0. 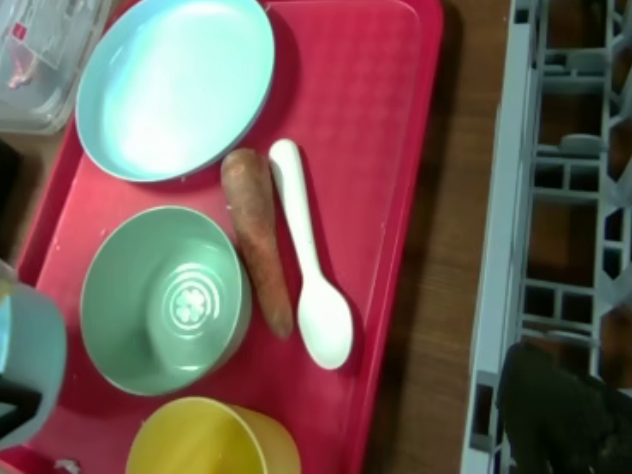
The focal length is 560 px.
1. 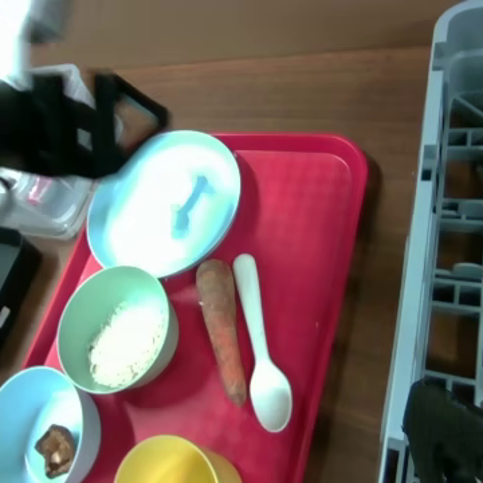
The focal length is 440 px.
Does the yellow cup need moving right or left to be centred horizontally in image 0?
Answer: right
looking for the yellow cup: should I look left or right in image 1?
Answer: left
